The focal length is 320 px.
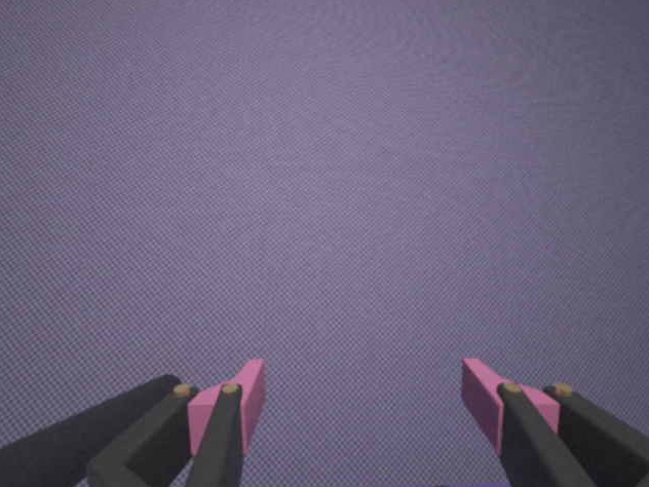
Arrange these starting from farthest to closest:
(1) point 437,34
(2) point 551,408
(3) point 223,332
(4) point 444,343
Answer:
1. (1) point 437,34
2. (4) point 444,343
3. (3) point 223,332
4. (2) point 551,408

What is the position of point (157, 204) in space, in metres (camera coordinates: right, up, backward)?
(-0.512, 0.118, -0.973)

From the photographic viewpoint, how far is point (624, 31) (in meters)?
1.452

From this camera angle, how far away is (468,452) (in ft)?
3.031

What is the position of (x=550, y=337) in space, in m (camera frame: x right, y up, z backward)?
(0.747, -0.310, -1.044)

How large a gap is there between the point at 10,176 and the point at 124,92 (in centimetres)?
41.4

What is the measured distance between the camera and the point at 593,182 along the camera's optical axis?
122.1 centimetres

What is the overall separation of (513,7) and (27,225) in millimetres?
2007

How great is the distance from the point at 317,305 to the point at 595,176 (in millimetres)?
1192

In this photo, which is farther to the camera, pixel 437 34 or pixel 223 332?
pixel 437 34

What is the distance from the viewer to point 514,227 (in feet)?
3.693

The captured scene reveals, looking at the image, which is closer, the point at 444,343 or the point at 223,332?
the point at 223,332

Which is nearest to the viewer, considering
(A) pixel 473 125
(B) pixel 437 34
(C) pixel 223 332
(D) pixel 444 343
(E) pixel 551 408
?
(E) pixel 551 408

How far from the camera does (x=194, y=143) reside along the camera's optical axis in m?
1.038

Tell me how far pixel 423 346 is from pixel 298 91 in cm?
96.4

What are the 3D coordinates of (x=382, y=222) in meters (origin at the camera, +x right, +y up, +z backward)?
(0.194, 0.071, -1.061)

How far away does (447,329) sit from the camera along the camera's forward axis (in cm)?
100.3

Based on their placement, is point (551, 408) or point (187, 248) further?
point (187, 248)

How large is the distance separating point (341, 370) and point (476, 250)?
1.992 ft

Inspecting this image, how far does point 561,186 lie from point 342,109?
0.873 metres

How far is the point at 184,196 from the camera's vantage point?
3.251 feet

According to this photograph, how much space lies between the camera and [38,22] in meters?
1.066

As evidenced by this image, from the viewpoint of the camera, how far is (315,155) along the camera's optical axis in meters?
1.087
